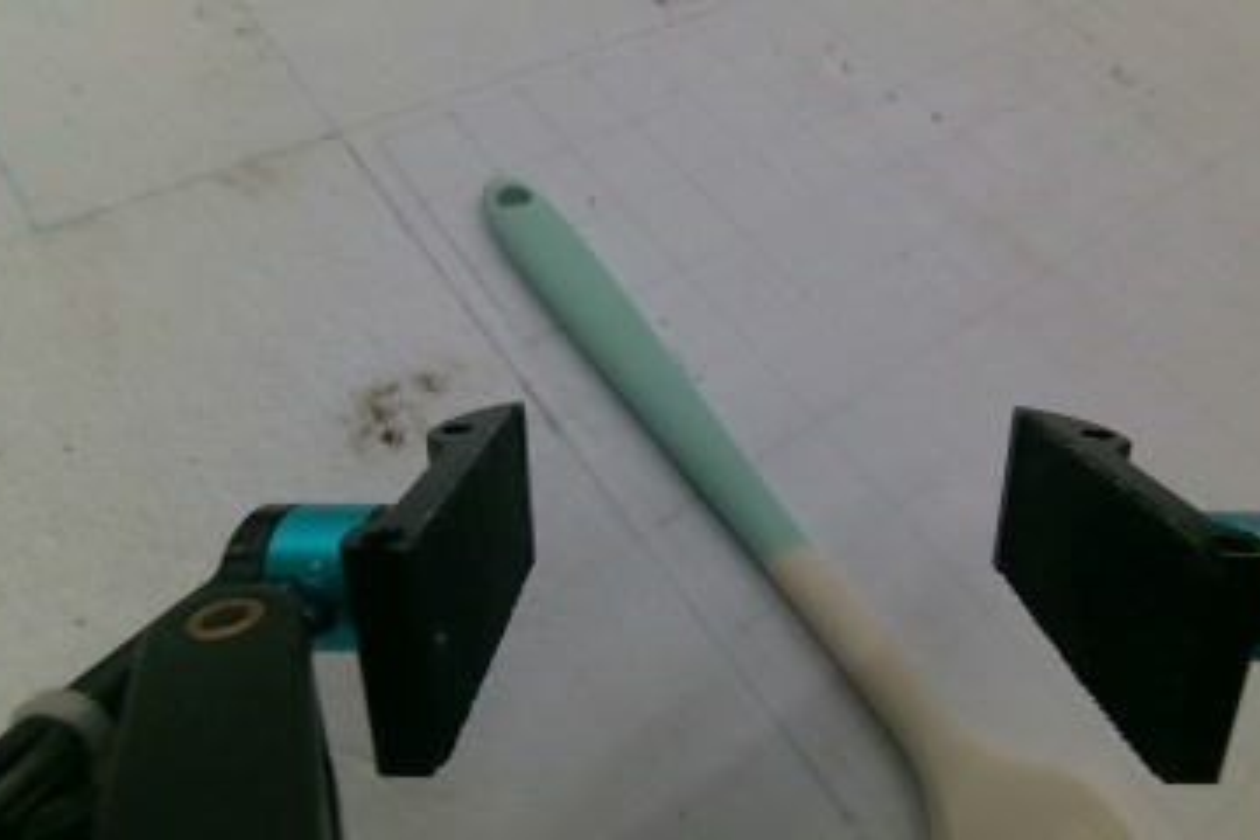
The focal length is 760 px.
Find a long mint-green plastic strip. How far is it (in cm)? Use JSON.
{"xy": [572, 281], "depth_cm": 16.3}
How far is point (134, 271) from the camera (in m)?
0.154
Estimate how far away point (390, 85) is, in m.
0.192
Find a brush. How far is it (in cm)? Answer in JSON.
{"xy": [999, 796], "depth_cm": 12.2}
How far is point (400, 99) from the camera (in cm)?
19.0
